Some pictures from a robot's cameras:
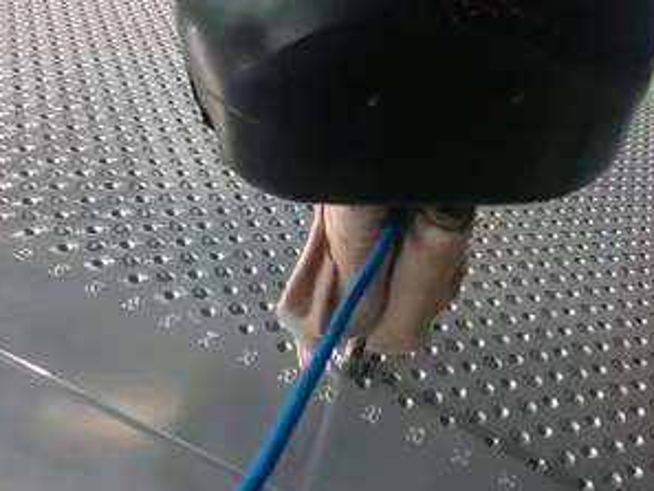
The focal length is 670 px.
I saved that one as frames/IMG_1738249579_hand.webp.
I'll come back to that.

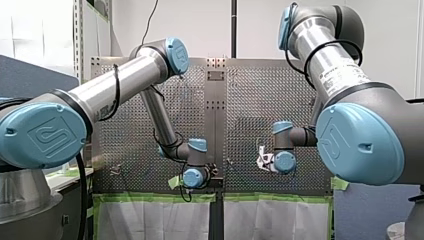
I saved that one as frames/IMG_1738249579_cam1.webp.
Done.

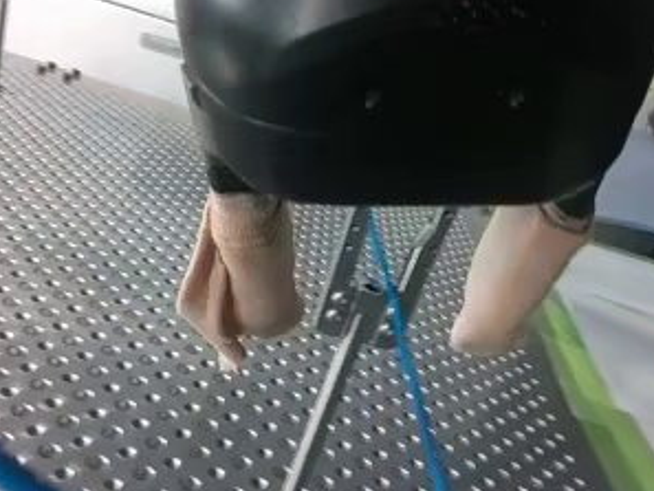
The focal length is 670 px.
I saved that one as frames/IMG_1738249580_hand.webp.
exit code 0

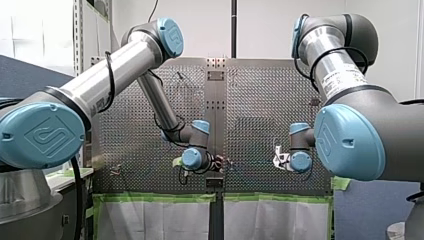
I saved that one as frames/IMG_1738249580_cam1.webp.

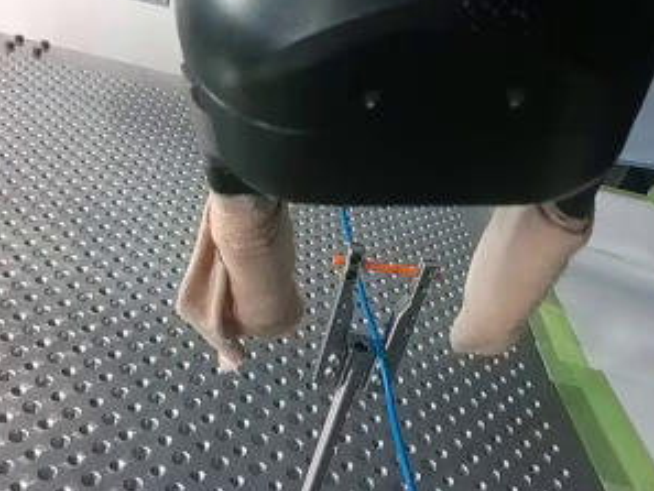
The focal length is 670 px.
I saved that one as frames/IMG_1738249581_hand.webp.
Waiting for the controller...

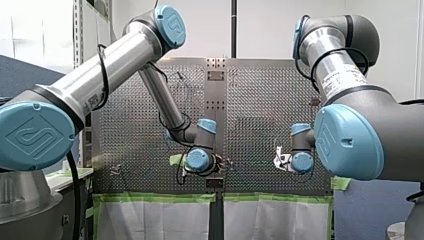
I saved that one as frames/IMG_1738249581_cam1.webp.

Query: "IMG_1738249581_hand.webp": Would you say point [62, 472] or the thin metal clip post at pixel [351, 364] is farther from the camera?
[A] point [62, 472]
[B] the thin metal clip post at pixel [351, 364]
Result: [A] point [62, 472]
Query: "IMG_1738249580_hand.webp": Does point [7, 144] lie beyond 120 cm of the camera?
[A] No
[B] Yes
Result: [A] No
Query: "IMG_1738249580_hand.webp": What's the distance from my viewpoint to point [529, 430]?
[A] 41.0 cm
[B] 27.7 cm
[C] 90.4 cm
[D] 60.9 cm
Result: [A] 41.0 cm
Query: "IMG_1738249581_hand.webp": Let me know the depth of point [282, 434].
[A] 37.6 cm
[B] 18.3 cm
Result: [A] 37.6 cm
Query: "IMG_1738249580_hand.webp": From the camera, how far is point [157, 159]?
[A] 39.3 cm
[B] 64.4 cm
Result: [B] 64.4 cm
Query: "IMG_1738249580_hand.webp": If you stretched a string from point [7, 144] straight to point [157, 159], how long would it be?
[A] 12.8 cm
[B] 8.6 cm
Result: [A] 12.8 cm
